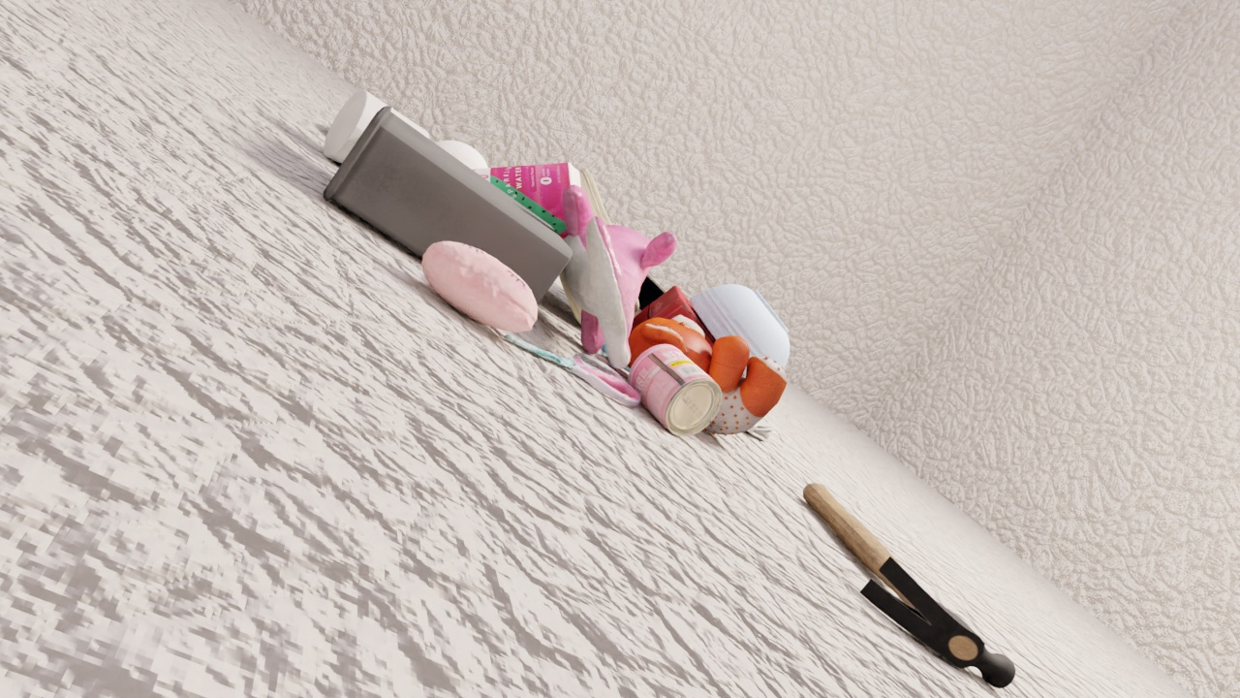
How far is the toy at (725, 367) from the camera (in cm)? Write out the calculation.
Opposite edges: (646, 320), (758, 423)
Actual size parallel to the image plane ≈ 16.9 cm
Size in pixels = √((758 - 646)² + (423 - 320)²) = 152 px
Focal length ≈ 890 px
Distance from the camera = focal length · actual size / size in pixels = 890 · 16.9 / 152 = 99.0 cm
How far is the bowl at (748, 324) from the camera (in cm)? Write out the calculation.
Opposite edges: (690, 298), (790, 344)
Actual size parallel to the image plane ≈ 13.6 cm
Size in pixels = √((790 - 690)² + (344 - 298)²) = 110 px
Distance from the camera = focal length · actual size / size in pixels = 890 · 13.6 / 110 = 110.0 cm
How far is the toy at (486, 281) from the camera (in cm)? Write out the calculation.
Opposite edges: (424, 251), (537, 318)
Actual size parallel to the image plane ≈ 11.3 cm
Size in pixels = √((537 - 424)² + (318 - 251)²) = 131 px
Distance from the camera = focal length · actual size / size in pixels = 890 · 11.3 / 131 = 76.8 cm
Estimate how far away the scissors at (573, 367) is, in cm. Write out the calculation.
Opposite edges: (506, 333), (639, 404)
Actual size parallel to the image plane ≈ 14.0 cm
Size in pixels = √((639 - 506)² + (404 - 333)²) = 151 px
Distance from the camera = focal length · actual size / size in pixels = 890 · 14.0 / 151 = 82.5 cm
